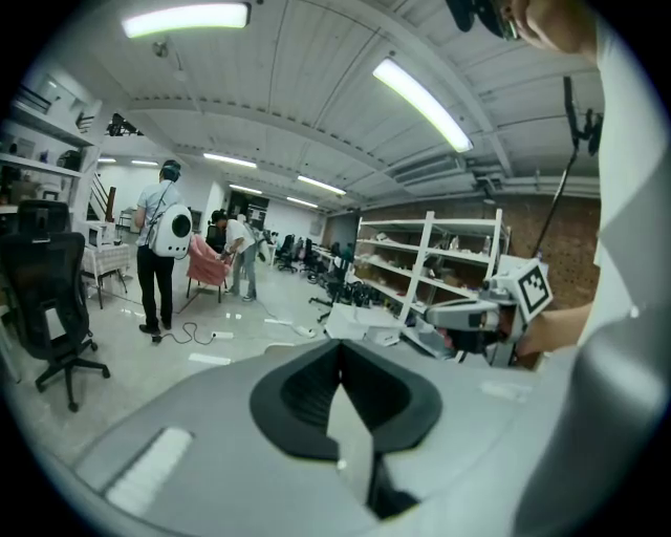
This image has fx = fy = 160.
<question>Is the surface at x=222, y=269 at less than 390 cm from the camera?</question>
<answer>yes</answer>
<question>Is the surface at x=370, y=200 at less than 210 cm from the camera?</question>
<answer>no</answer>
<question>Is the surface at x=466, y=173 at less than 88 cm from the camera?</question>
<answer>no</answer>
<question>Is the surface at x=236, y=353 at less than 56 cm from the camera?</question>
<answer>no</answer>
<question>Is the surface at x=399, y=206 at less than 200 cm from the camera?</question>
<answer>no</answer>
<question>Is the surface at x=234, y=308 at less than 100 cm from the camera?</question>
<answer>no</answer>
